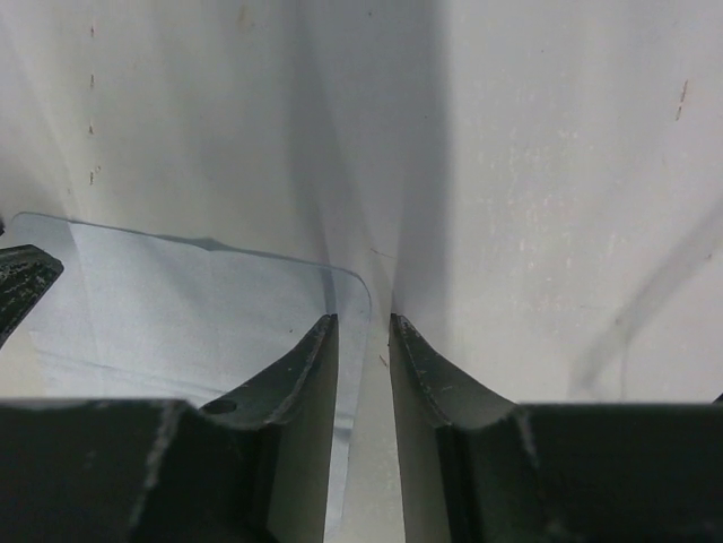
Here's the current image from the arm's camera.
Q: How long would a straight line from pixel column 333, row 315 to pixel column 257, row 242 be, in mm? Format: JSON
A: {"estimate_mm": 36}
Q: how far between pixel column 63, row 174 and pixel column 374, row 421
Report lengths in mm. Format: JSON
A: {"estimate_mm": 142}
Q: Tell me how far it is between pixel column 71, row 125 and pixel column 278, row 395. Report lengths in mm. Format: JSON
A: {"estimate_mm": 125}
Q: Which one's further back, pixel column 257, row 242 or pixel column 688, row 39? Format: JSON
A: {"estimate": "pixel column 257, row 242"}
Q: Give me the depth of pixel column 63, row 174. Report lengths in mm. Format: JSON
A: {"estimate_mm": 154}
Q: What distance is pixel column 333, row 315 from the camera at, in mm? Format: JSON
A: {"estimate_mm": 150}
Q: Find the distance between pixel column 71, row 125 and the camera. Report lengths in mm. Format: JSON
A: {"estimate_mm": 146}
